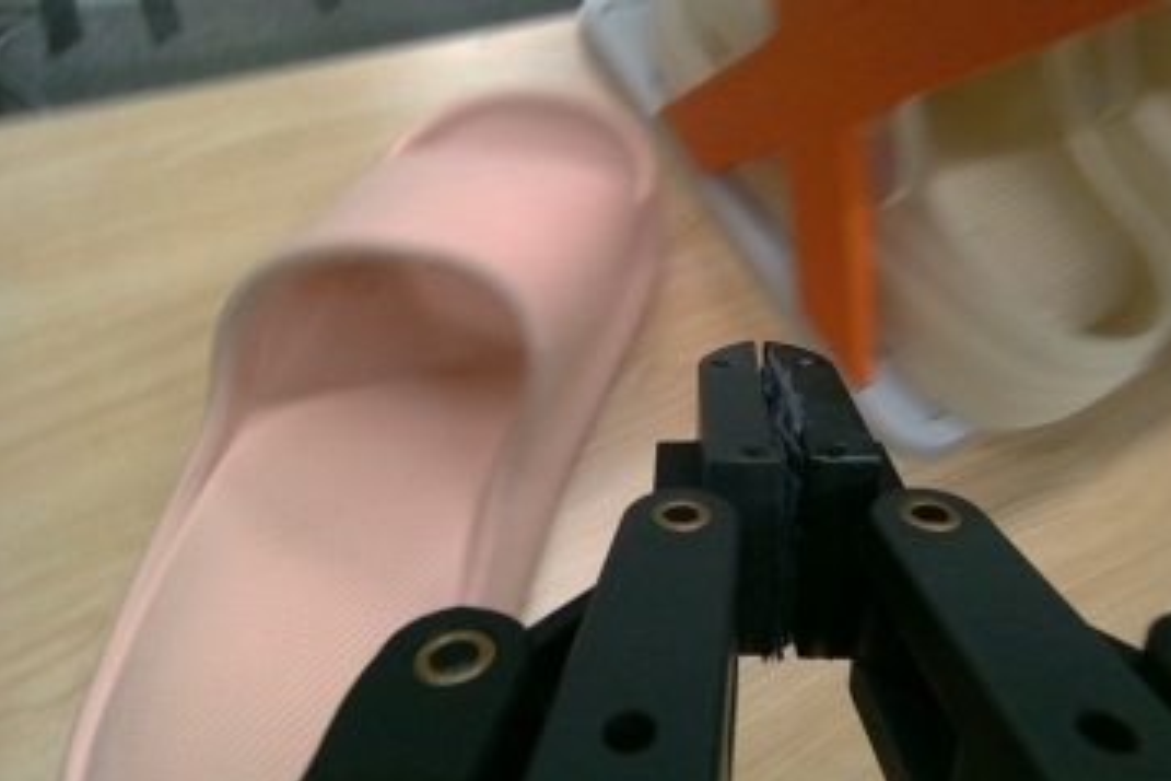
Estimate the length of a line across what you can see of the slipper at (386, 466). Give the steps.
Real size: about 11.0 cm
Edges: (212, 395), (543, 530)
Apparent size = sqrt((543 - 212)^2 + (530 - 395)^2) = 357 px
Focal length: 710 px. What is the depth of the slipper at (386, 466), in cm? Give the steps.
Distance from the camera = focal length * real size / apparent size = 710 * 11.0 / 357 = 21.9 cm
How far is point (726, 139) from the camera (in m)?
0.257
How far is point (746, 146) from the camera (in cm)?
24.8
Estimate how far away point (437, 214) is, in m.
0.189
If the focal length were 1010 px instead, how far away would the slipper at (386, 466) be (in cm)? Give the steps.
Distance from the camera = focal length * real size / apparent size = 1010 * 11.0 / 357 = 31.1 cm
